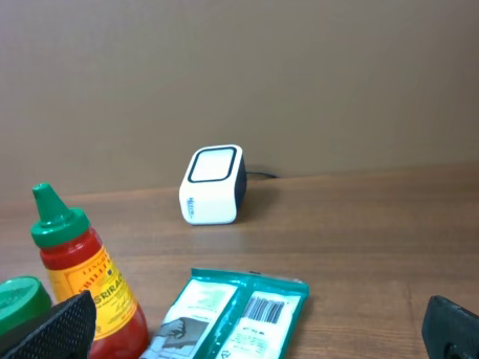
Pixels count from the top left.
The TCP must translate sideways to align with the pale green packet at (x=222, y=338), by 1.3 in to the left.
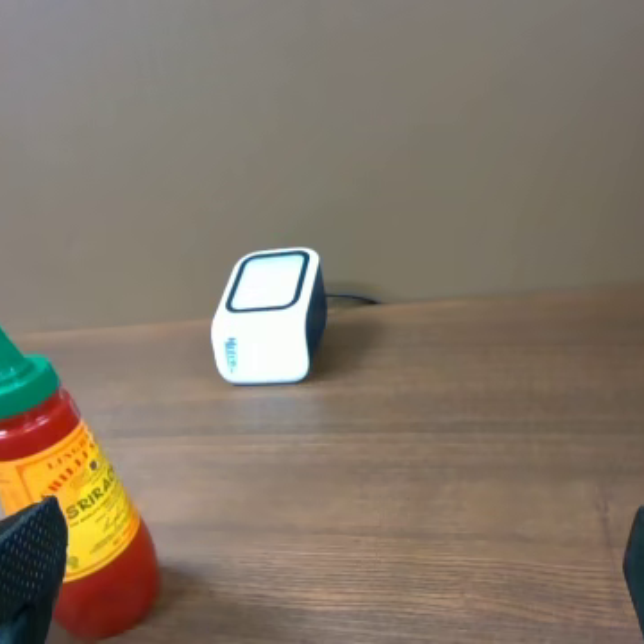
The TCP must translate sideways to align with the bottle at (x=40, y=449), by 5.5 in to the left.
